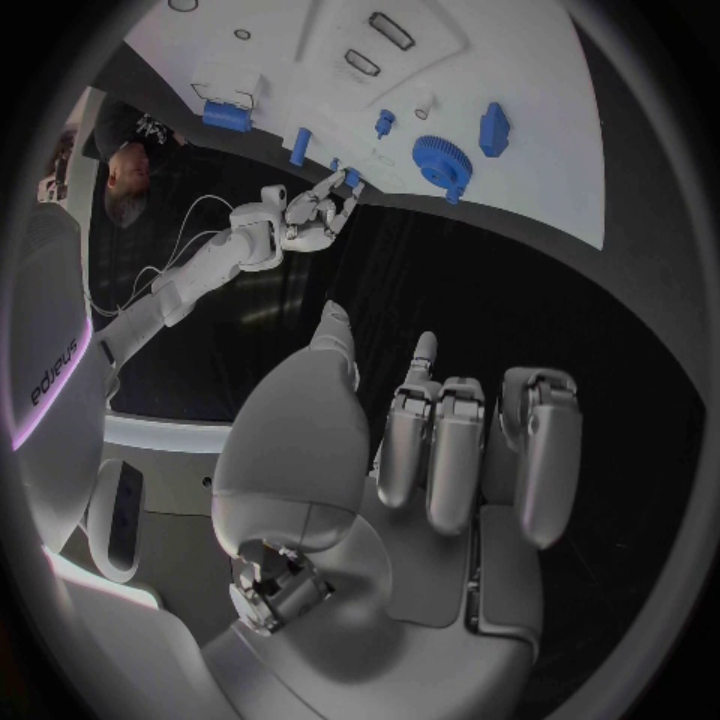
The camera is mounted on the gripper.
> Does the spot at (357, 135) sit beyond the 460mm mark from the camera? Reply YES or NO.
NO
> Let me know the depth of the spot at (417, 135). (in millimeters)
150mm
> The spot at (302, 138) — depth? (in millimeters)
189mm
> How far is the spot at (374, 140) from me, looking through this camera? (in millimeters)
192mm
> what is distance of the spot at (315, 143) to the camera
(in millimeters)
218mm
> Does the camera see the spot at (497, 215) from a shorter distance than the spot at (384, 174)? Reply YES or NO.
YES
